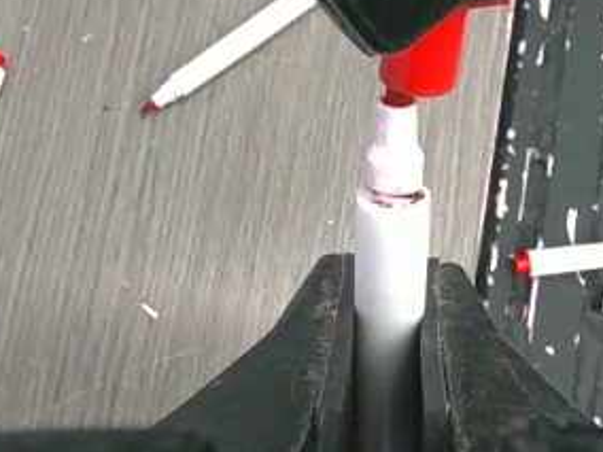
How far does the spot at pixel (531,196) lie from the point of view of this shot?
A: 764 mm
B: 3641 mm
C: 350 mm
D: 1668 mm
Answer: C: 350 mm
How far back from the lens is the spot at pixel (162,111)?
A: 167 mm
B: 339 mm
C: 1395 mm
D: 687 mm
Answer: B: 339 mm
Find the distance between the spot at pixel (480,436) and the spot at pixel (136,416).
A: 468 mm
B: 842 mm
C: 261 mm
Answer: C: 261 mm
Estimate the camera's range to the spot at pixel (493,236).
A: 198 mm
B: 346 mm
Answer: B: 346 mm
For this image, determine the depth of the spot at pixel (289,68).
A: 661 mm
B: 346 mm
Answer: B: 346 mm
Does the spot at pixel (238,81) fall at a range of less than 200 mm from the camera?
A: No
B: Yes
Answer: A: No
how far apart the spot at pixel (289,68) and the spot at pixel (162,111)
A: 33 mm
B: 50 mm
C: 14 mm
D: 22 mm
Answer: B: 50 mm
